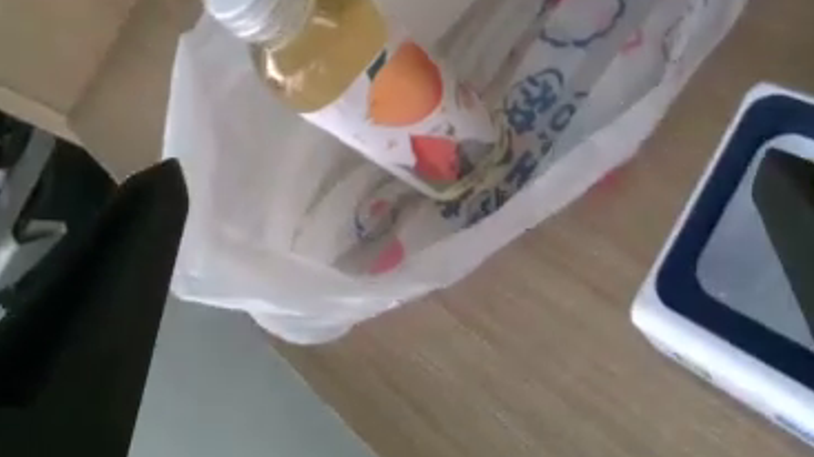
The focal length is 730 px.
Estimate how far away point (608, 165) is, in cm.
31.9
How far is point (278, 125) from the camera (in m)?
0.41
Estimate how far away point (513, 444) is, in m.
0.35
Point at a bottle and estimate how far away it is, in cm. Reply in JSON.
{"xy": [336, 54], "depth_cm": 30.1}
